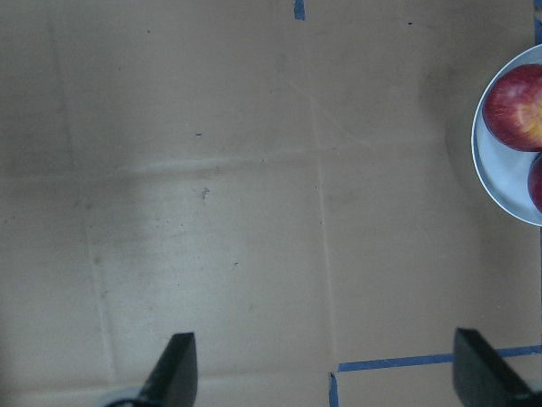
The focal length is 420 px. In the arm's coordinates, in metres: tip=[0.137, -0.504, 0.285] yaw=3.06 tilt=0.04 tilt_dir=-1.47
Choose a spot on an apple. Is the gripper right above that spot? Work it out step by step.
Apple: at (532, 104)
Where the gripper would land: (307, 227)
Offset right in the image ≈ 0.191 m
Offset up in the image ≈ 0.114 m
Image right, in the arm's axes = (cos(yaw), sin(yaw)) = (cos(3.06), sin(3.06)) = (-0.997, 0.082)
Image up, in the arm's axes = (-sin(yaw), cos(yaw)) = (-0.082, -0.997)
Move = offset right × image right + offset up × image up = 0.191 × (-0.997, 0.082) + 0.114 × (-0.082, -0.997) = (-0.200, -0.098) m
Goal = tip + move = (0.137, -0.504) + (-0.200, -0.098) = (-0.063, -0.602) m
Length of the move = √((-0.200)² + (-0.098)²) = 0.223 m
Lined up (within 0.02 m)? 0.223 ≥ 0.02, so no
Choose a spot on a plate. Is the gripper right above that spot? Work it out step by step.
Plate: at (502, 167)
Where the gripper would land: (307, 227)
Offset right in the image ≈ 0.200 m
Offset up in the image ≈ 0.059 m
Image right, in the arm's axes = (cos(yaw), sin(yaw)) = (cos(3.06), sin(3.06)) = (-0.997, 0.082)
Image up, in the arm's axes = (-sin(yaw), cos(yaw)) = (-0.082, -0.997)
Move = offset right × image right + offset up × image up = 0.200 × (-0.997, 0.082) + 0.059 × (-0.082, -0.997) = (-0.204, -0.042) m
Goal = tip + move = (0.137, -0.504) + (-0.204, -0.042) = (-0.067, -0.546) m
Length of the move = √((-0.204)² + (-0.042)²) = 0.208 m
Lined up (within 0.02 m)? 0.208 ≥ 0.02, so no
